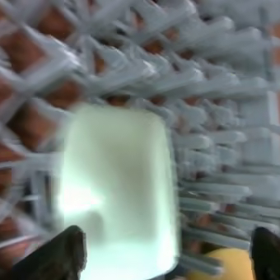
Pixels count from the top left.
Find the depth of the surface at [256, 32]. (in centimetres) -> Around 27.0 centimetres.
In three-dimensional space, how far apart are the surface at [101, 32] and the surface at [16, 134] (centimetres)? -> Around 11.6 centimetres.
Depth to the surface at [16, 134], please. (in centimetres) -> Around 20.7 centimetres.
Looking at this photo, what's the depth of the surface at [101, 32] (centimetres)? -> Around 24.6 centimetres.
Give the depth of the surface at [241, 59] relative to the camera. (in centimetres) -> Around 36.1 centimetres.
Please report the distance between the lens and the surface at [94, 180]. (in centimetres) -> Around 13.0 centimetres.
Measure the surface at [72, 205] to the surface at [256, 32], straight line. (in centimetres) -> Around 25.4 centimetres.
